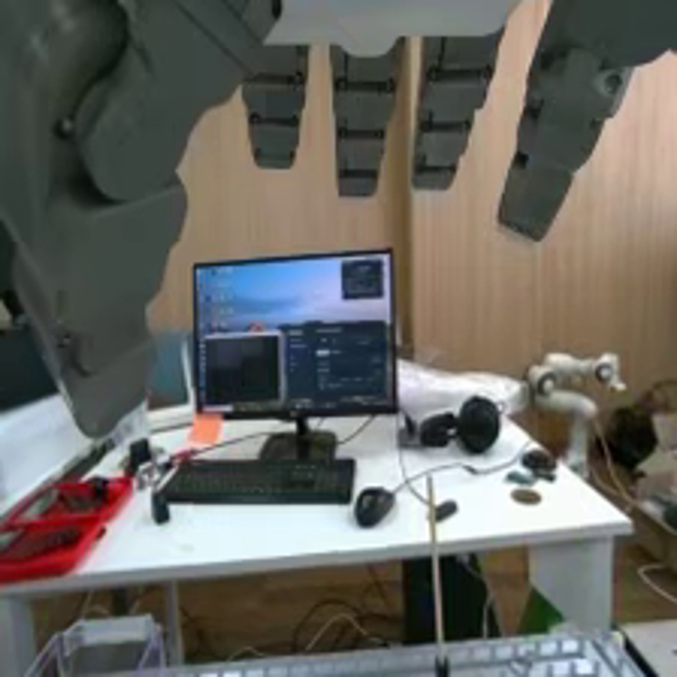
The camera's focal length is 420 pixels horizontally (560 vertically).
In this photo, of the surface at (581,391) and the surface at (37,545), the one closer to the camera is the surface at (37,545).
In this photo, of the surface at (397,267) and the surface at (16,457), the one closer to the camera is the surface at (16,457).
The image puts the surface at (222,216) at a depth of 2.5 meters.
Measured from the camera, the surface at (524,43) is 2.4 meters away.
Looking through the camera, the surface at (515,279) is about 2.6 meters away.
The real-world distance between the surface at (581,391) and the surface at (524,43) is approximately 1.7 meters.
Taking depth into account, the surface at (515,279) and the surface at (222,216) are 1.8 meters apart.
